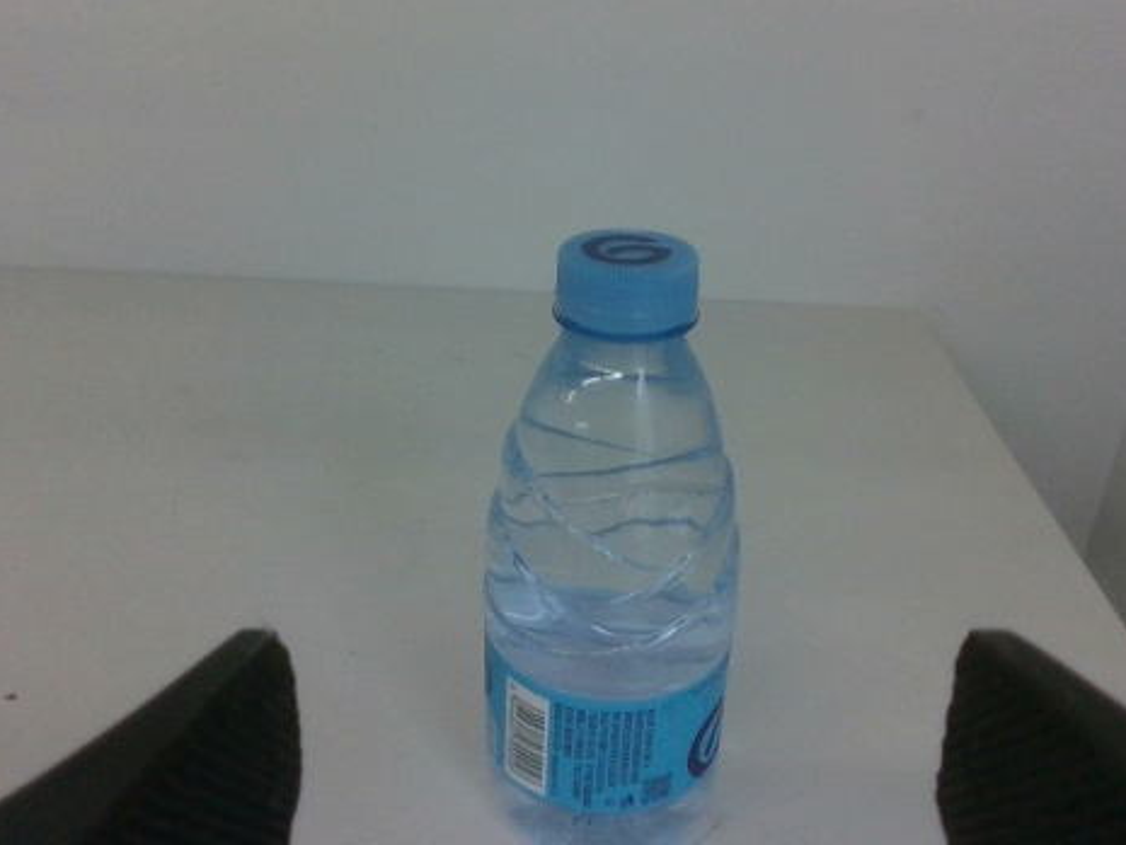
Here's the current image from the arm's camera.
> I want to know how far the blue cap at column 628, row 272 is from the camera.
22.8 cm
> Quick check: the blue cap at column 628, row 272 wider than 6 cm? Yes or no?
no
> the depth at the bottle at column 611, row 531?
24.1 cm
